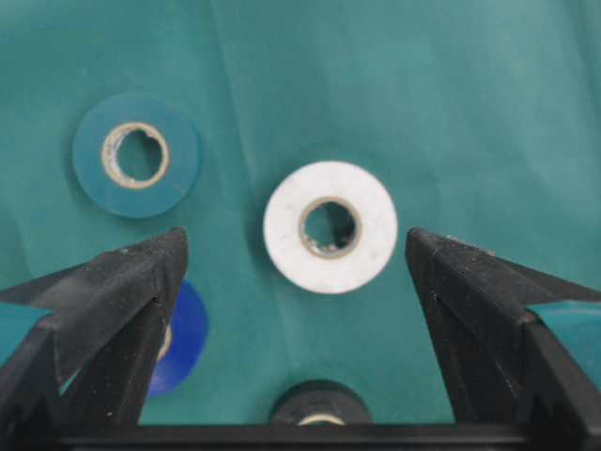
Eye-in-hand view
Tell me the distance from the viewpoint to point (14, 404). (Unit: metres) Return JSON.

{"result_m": 0.089}

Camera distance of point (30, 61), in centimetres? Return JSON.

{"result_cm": 36.0}

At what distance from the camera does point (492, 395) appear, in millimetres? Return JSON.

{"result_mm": 124}

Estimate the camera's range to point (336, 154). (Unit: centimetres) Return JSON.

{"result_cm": 36.4}

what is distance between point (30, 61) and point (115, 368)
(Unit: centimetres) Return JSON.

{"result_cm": 28.9}

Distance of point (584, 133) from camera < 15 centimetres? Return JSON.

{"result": false}

